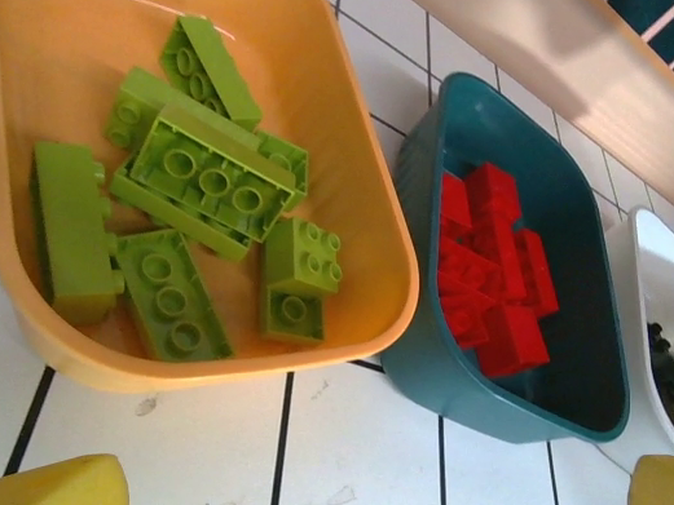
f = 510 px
The green legos near column 210, row 181 is positioned to the gripper's left.
The approach depth from the fingertips to the green legos near column 210, row 181 is about six inches.
For the fingers to point right at the green legos near column 210, row 181, the wrist-cam view says move up.
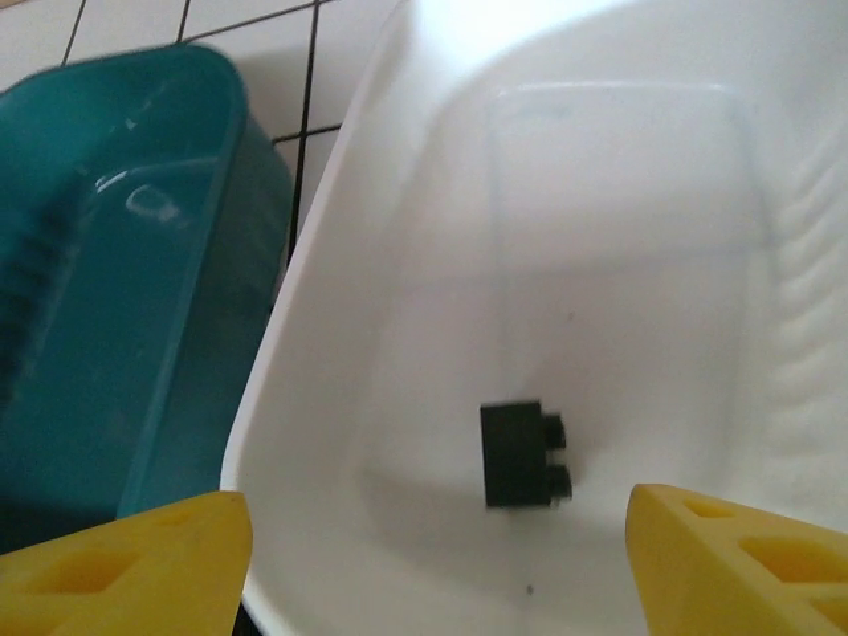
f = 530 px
The small black studded brick is positioned to the gripper's right.
The approach depth from the fingertips to the small black studded brick is about two inches.
For the fingers to point right at the white plastic tray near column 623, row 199, the wrist-cam view says move up.
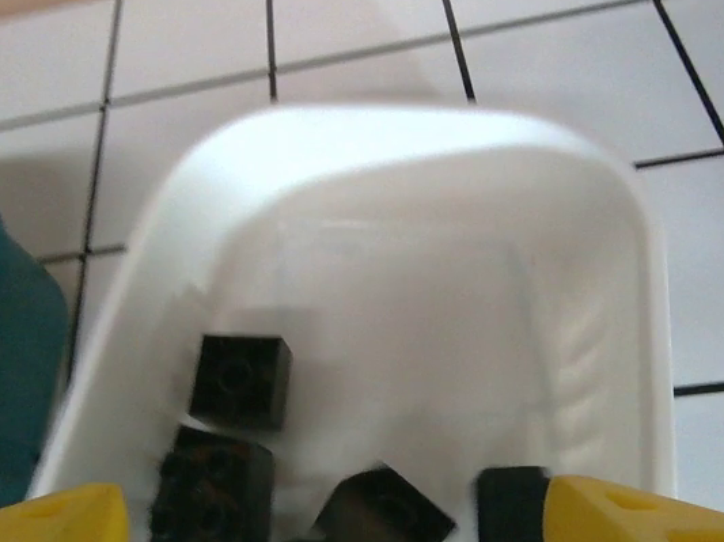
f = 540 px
The white container near column 429, row 226 is positioned to the gripper's right.
The approach depth from the fingertips to the white container near column 429, row 226 is about six inches.
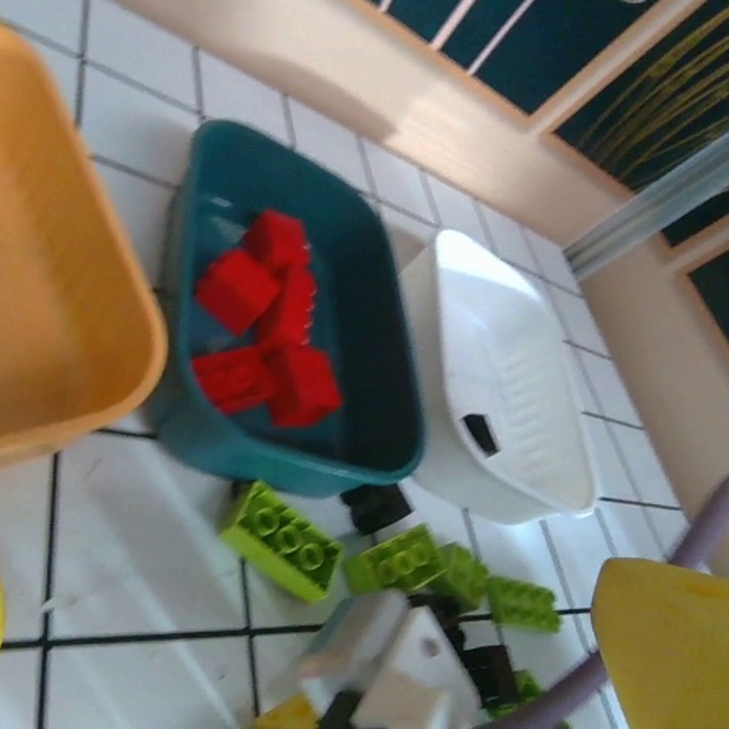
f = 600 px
The dark teal tray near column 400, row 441 is positioned to the gripper's right.
The approach depth from the fingertips to the dark teal tray is about nine inches.
